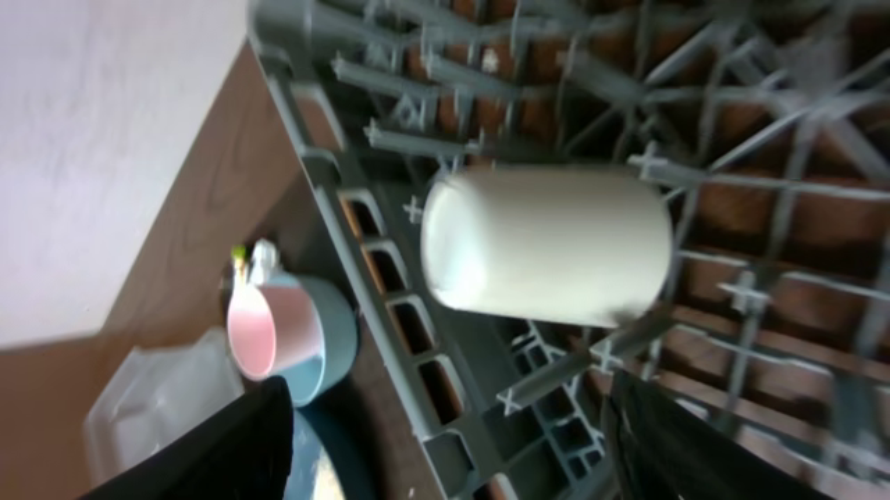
Query: From fingertips to the light-blue dish at x=310, y=377, what's the distance?
Result: 34.9 cm.
Query: For the white cup at x=545, y=240, give the up-or-down offset from the gripper's boresight in the wrist image.
Result: 0.5 cm up.
Query: how much left or right till im lined up with the white cup at x=545, y=240
Result: 3.8 cm right.
Query: How far is it, along the gripper's heading, from the fingertips to the pink cup at x=273, y=317?
Result: 22.2 cm.
Query: Measured only along the gripper's pointing direction, how far away from the fingertips is the white cup at x=545, y=240?
Result: 8.0 cm.
Query: Give the horizontal offset in the image from the fingertips to the pink cup at x=273, y=317.
Result: 13.1 cm left.
